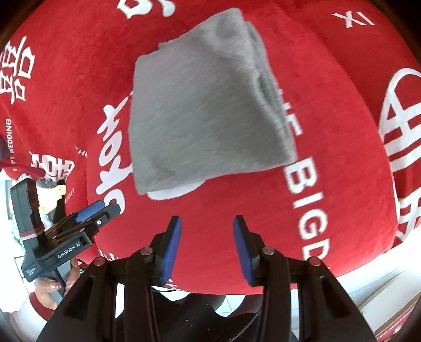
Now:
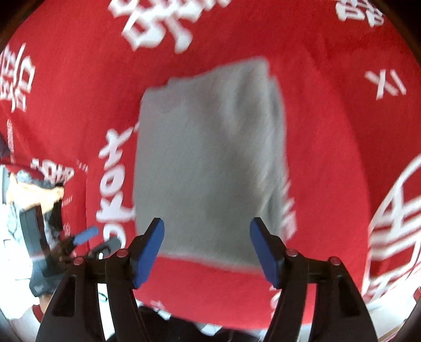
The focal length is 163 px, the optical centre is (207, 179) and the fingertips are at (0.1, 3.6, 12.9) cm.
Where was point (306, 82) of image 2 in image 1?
[279, 23]
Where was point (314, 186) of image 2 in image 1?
[307, 89]
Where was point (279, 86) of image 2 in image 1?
[255, 27]
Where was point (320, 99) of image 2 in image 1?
[295, 32]
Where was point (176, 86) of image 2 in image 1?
[166, 45]
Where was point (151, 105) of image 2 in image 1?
[144, 66]
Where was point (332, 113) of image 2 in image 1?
[308, 41]
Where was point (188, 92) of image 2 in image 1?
[177, 44]
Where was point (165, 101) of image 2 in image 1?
[157, 59]
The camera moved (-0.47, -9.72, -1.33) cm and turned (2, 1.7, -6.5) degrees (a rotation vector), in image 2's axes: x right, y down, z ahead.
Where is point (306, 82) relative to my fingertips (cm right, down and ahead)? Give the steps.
Same point in image 1: (279, 23)
Lens distortion: too large to triangulate
Depth: about 18.6 cm
Right of the camera: about 15.6 cm
Down from the camera: about -15.3 cm
Offset = (right, down, depth) - fingertips = (15.6, -15.3, 18.6) - (0.1, 3.6, 12.9) = (15.5, -18.9, 5.7) cm
If I closed now, would that point be between the fingertips? no
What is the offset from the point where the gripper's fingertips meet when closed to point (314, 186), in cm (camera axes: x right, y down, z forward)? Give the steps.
Same point in image 1: (307, 89)
Lens distortion: too large to triangulate
Depth: about 16.9 cm
Right of the camera: about 13.2 cm
Down from the camera: about 0.8 cm
Offset = (right, down, depth) - fingertips = (13.2, 0.8, 16.9) - (0.1, 3.6, 12.9) = (13.1, -2.8, 4.0) cm
If I closed now, would that point be between the fingertips? no
